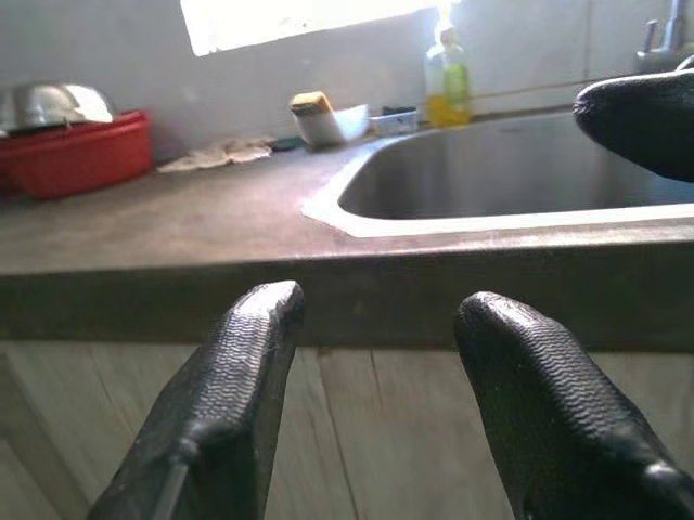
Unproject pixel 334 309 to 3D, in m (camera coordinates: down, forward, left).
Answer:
(0.038, 0.330, 0.011)

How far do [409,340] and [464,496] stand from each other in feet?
0.66

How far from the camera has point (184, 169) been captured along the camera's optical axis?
0.79 meters

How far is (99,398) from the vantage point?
0.50 meters

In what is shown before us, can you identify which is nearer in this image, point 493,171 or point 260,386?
point 260,386

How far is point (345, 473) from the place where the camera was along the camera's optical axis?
44.8 centimetres

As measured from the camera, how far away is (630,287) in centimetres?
26.5

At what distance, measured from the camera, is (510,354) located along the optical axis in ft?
0.25

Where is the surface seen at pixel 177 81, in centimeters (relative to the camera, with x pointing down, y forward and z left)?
(-35.5, 88.2, 34.6)

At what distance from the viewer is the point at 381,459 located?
42.5 centimetres

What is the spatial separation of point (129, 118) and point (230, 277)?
0.58 metres

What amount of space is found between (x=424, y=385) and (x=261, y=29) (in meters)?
0.88

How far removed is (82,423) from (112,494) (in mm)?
591

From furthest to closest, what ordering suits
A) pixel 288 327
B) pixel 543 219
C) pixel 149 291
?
1. pixel 149 291
2. pixel 543 219
3. pixel 288 327

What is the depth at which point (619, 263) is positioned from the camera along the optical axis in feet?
0.86

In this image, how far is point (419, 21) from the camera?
72.6cm

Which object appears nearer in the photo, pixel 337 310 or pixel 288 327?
pixel 288 327

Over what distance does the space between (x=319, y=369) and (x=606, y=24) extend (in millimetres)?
685

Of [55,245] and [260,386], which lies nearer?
[260,386]

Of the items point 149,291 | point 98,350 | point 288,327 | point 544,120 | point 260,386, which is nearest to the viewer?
point 260,386

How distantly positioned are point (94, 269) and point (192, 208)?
159 millimetres

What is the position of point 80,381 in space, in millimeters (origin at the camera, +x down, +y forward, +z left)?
(141, 495, 304)

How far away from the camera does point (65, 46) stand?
35.67 inches
